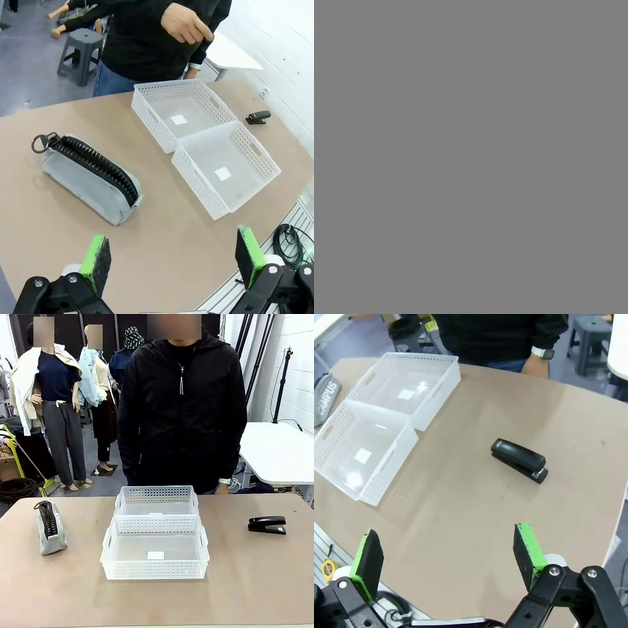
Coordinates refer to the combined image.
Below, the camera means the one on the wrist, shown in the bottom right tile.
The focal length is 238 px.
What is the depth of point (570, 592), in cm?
9.1
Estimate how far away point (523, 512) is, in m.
0.429
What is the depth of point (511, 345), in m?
0.591
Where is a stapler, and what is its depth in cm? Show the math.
Location: (519, 461)
Edge pixels: (494, 442), (547, 473)
Apparent size = √((547 − 494)² + (473 − 442)²) = 61 px
Physical size ≈ 11.8 cm
Depth = focal length × physical size / apparent size = 238 × 11.8 / 61 = 46.0 cm
